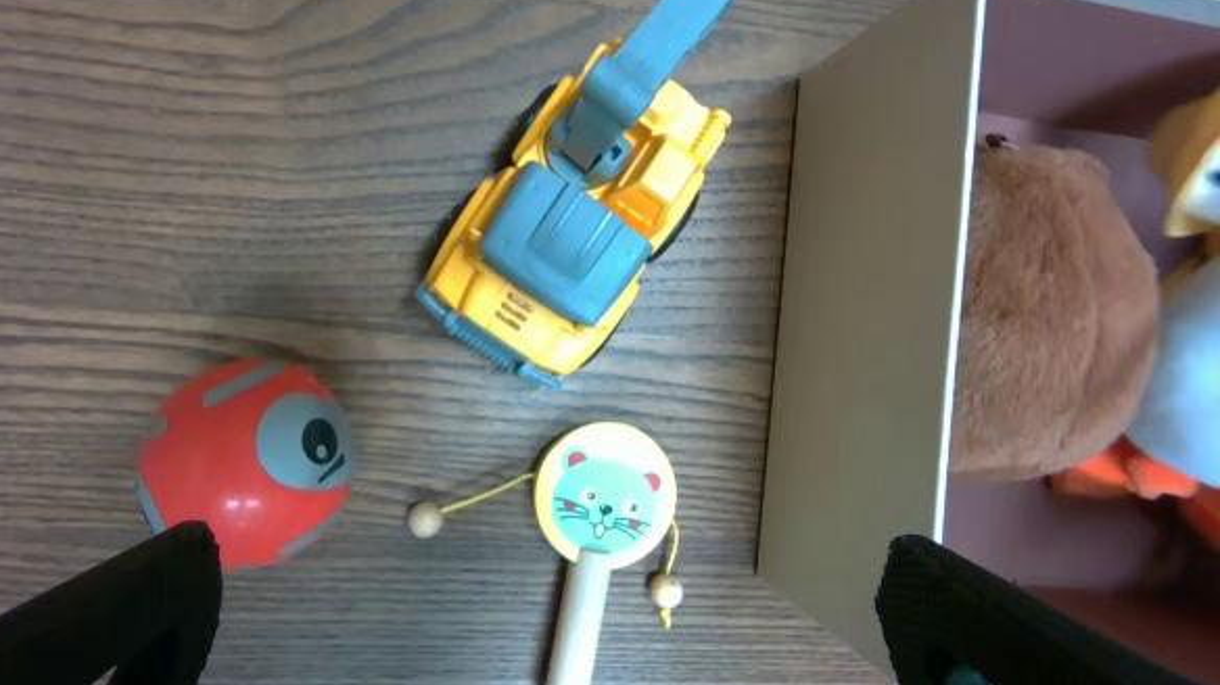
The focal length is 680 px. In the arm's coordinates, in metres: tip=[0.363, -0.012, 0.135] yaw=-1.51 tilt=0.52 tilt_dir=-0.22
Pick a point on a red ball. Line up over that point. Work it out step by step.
Red ball: at (247, 460)
Spot straight below the gripper: (484, 430)
Gap right in the image ≈ -0.064 m
Gap up in the image ≈ 0.000 m
Image right, in the arm's axes = (cos(yaw), sin(yaw)) = (cos(-1.51), sin(-1.51)) = (0.061, -0.998)
Image up, in the arm's axes = (-sin(yaw), cos(yaw)) = (0.998, 0.061)
Move = gap right * image right + gap up * image up = -0.064 * (0.061, -0.998) + 0.000 * (0.998, 0.061) = (-0.004, 0.064) m
New position = tip + move = (0.363, -0.012) + (-0.004, 0.064) = (0.359, 0.052) m
Length of the move = sqrt((-0.004)^2 + 0.064^2) = 0.064 m
Lined up before the move (within 0.02 m)? 0.064 >= 0.02, so no
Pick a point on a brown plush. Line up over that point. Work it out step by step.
Brown plush: at (1060, 316)
Spot straight below the gripper: (484, 430)
Gap right in the image ≈ 0.151 m
Gap up in the image ≈ 0.040 m
Image right, in the arm's axes = (cos(yaw), sin(yaw)) = (cos(-1.51), sin(-1.51)) = (0.061, -0.998)
Image up, in the arm's axes = (-sin(yaw), cos(yaw)) = (0.998, 0.061)
Move = gap right * image right + gap up * image up = 0.151 * (0.061, -0.998) + 0.040 * (0.998, 0.061) = (0.049, -0.148) m
New position = tip + move = (0.363, -0.012) + (0.049, -0.148) = (0.412, -0.160) m
Length of the move = sqrt(0.049^2 + (-0.148)^2) = 0.156 m
Lined up before the move (within 0.02 m)? 0.156 >= 0.02, so no
